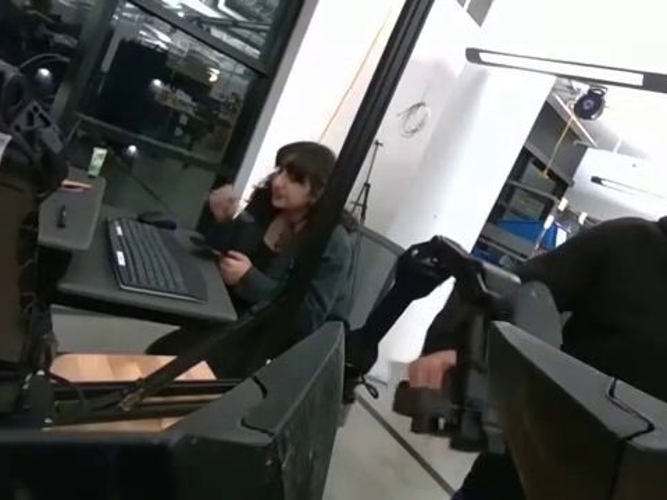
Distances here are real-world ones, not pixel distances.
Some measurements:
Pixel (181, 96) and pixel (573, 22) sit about 8.1 feet from each other.
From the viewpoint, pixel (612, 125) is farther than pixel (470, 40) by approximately 1.7 feet.
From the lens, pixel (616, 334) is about 1.9 feet away.
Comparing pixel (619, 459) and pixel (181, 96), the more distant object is pixel (181, 96).
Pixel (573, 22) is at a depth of 7.9 feet.
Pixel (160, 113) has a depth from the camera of 10.3 feet.
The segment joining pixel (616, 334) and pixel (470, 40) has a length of 8.9 feet.
